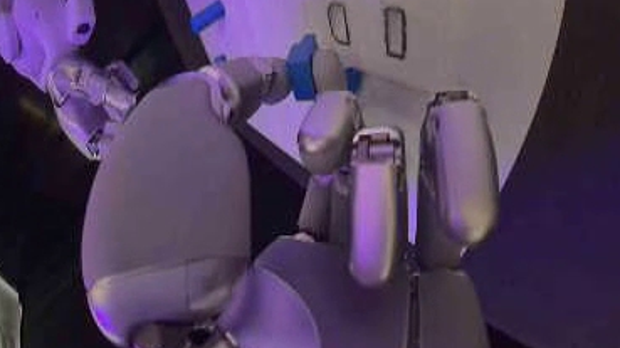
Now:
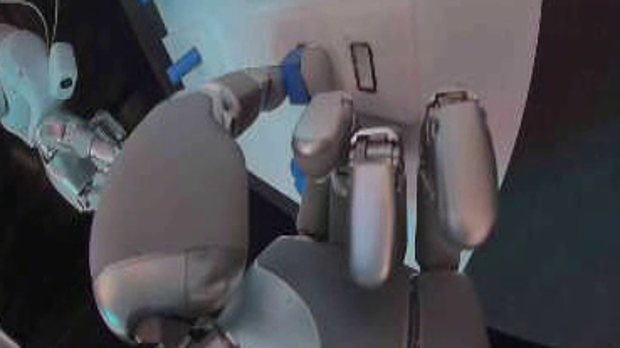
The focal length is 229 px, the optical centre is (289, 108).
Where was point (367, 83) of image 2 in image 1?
[396, 49]
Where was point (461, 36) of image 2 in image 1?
[491, 17]
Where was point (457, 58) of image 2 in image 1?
[485, 38]
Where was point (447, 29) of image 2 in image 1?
[479, 9]
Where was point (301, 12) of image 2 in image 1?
out of view
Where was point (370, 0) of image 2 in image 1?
out of view
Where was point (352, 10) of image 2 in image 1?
out of view
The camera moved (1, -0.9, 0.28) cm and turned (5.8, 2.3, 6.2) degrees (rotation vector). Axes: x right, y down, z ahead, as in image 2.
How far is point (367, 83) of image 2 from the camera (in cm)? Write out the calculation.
In image 1: (396, 49)
Lens distortion: too large to triangulate
Depth ≈ 12.0 cm
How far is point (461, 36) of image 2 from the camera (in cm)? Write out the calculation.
In image 1: (491, 17)
Lens distortion: too large to triangulate
Depth ≈ 8.1 cm
